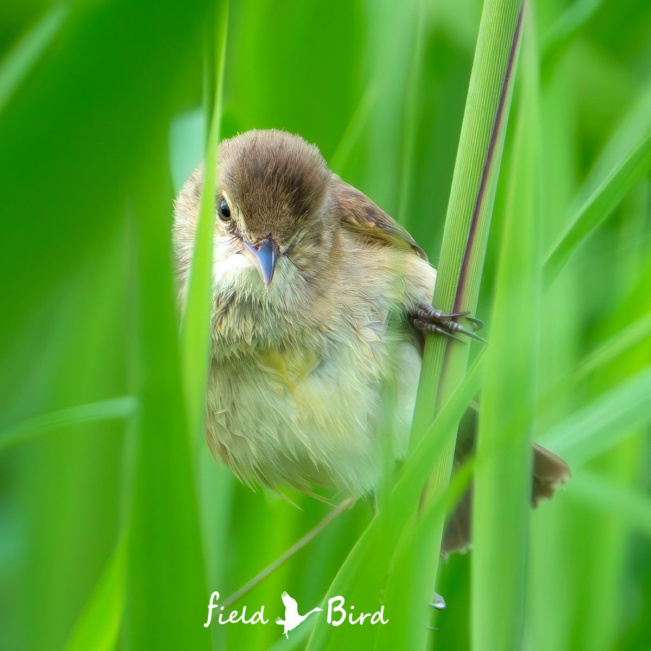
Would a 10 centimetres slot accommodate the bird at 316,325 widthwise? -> Yep.
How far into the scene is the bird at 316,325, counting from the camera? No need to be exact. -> Approximately 11 inches.
